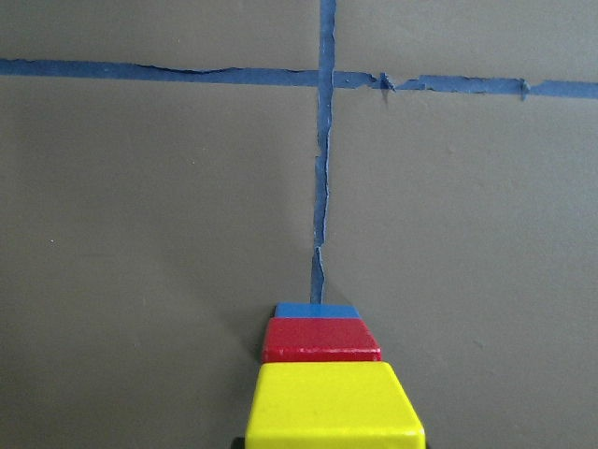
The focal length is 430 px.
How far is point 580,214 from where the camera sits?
0.282 meters

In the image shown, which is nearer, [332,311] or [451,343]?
[332,311]

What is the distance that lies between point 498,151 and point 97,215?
25.7 centimetres

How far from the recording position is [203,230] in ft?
0.902

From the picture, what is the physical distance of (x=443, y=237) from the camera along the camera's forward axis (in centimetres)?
28.0

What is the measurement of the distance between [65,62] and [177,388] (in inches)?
8.50

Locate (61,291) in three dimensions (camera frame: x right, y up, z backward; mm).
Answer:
(-151, -41, -275)

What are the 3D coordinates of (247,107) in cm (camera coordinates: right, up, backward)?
(-3.3, 7.5, -27.1)

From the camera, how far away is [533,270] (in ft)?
0.929

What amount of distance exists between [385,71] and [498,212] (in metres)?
0.115

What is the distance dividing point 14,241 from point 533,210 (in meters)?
0.331

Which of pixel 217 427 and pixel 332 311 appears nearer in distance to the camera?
pixel 332 311

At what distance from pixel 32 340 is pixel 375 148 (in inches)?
9.83

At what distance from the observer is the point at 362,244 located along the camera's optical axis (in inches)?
10.97

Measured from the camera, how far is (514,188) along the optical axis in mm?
279

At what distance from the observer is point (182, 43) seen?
10.51 inches

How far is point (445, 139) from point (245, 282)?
0.156 meters

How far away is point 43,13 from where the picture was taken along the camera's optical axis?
0.263 metres

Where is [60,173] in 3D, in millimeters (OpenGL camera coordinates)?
(-149, 33, -270)

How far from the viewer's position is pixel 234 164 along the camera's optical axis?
273 mm
